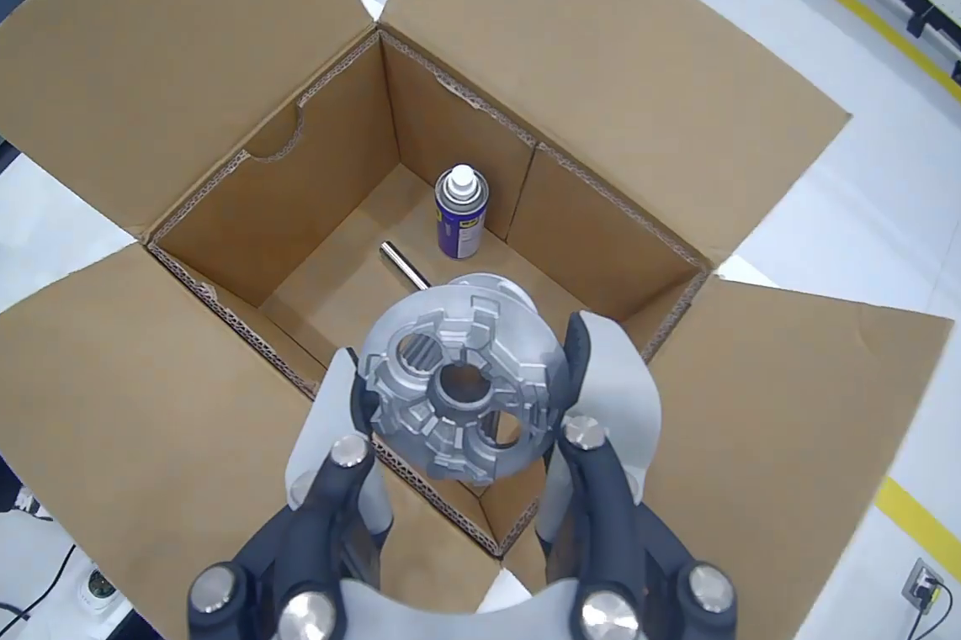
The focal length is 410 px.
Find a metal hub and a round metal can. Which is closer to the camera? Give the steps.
Metal hub: at (462, 354), depth ≈ 10.8 cm
Round metal can: at (462, 190), depth ≈ 32.2 cm
Depths: 10.8 < 32.2
Answer: metal hub
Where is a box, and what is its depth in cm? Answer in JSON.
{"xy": [204, 76], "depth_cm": 23.8}
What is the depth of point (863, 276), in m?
1.173
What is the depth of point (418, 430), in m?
0.115
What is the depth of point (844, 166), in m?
1.253
